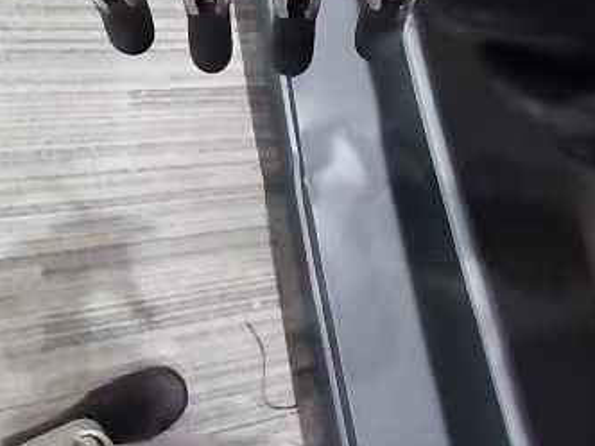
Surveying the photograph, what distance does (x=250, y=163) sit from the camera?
0.63 metres

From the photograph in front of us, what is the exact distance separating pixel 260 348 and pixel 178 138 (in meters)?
0.25

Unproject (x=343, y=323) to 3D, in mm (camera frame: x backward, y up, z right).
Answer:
(-504, -91, 41)

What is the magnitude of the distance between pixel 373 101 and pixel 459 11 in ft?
1.59

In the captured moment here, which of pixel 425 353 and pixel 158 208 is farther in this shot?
pixel 158 208

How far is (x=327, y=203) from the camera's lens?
20.45 inches

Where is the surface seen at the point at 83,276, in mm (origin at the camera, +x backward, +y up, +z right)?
(-547, -55, -219)

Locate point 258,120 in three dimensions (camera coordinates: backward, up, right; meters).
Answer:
(-0.640, 0.122, -0.047)

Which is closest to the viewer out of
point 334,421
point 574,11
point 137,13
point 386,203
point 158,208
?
point 574,11

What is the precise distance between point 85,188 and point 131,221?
0.193ft

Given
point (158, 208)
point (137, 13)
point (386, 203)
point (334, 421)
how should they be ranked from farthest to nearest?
point (158, 208)
point (386, 203)
point (334, 421)
point (137, 13)

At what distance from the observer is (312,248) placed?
1.674 feet

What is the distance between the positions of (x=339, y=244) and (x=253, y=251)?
0.13 meters

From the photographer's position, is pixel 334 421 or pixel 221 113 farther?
pixel 221 113

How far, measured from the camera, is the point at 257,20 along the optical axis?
0.65 metres

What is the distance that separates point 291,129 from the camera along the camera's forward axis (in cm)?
51.8

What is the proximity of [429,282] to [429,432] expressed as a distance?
0.446 ft

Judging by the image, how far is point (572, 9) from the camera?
0.209 ft

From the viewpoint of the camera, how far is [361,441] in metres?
0.48

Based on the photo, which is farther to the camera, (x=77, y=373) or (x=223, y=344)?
(x=223, y=344)

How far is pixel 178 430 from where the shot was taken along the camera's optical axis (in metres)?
0.56

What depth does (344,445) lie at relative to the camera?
1.596 ft

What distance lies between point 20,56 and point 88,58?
0.07m
